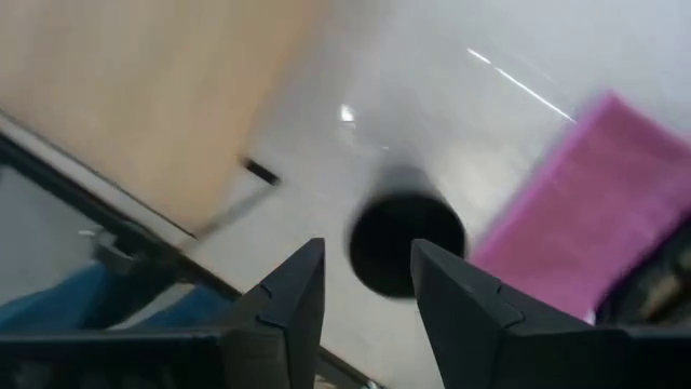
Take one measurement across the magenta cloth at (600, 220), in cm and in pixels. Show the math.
Physical span: about 12.2 cm
Opposite edges: (538, 171), (644, 254)
Span in pixels = sqrt((644 - 538)^2 + (254 - 171)^2) = 135 px
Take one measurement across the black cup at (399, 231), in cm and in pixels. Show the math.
Physical span: about 7.4 cm
Opposite edges: (353, 270), (443, 197)
Span in pixels = sqrt((443 - 353)^2 + (270 - 197)^2) = 116 px
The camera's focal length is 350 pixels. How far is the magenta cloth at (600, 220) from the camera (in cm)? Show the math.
Distance = focal length * physical span / span in pixels = 350 * 12.2 / 135 = 31.6 cm
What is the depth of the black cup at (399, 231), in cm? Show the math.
Distance = focal length * physical span / span in pixels = 350 * 7.4 / 116 = 22.3 cm
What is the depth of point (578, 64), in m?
0.290
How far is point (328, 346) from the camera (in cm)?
40.1
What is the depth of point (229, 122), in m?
0.206
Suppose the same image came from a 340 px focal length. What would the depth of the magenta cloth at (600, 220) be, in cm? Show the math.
Distance = focal length * physical span / span in pixels = 340 * 12.2 / 135 = 30.7 cm
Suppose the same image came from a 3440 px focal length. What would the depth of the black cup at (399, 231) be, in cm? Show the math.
Distance = focal length * physical span / span in pixels = 3440 * 7.4 / 116 = 219.4 cm
